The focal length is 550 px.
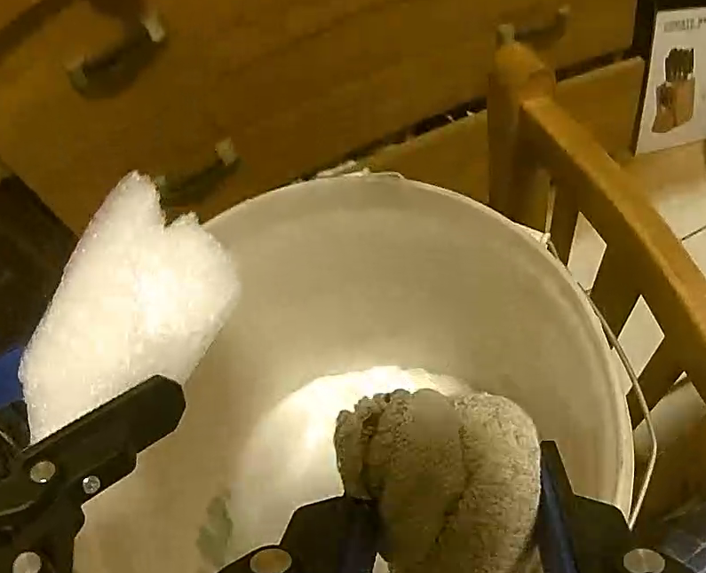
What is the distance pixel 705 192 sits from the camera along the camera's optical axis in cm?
76.3

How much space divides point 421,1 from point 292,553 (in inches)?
21.89

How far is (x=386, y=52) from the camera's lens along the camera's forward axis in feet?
1.822

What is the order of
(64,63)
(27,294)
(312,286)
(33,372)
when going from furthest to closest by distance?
(27,294) > (64,63) > (312,286) > (33,372)

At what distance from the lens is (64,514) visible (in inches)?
4.15

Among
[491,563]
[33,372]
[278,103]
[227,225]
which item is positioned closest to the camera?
[491,563]

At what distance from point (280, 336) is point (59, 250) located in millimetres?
480

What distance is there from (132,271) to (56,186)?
476mm

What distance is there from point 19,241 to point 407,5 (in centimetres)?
53.6

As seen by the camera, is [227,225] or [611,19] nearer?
[227,225]

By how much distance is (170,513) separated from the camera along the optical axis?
0.275 meters

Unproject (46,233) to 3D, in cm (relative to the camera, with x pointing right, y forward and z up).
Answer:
(-39.4, 61.6, 7.1)

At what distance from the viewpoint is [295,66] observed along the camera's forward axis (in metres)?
0.532

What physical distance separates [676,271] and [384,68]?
0.453m

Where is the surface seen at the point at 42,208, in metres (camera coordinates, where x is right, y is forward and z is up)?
(-0.386, 0.588, 0.098)

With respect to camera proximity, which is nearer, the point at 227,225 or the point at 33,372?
the point at 33,372

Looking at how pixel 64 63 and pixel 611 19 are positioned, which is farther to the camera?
pixel 611 19

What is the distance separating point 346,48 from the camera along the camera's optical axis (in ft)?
1.756

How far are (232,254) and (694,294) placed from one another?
0.701ft

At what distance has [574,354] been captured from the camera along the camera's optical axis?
20.5cm

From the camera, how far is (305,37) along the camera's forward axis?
0.509 metres

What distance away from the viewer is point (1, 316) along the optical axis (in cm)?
67.7

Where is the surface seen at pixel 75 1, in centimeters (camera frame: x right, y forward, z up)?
(-25.2, 38.4, 24.6)
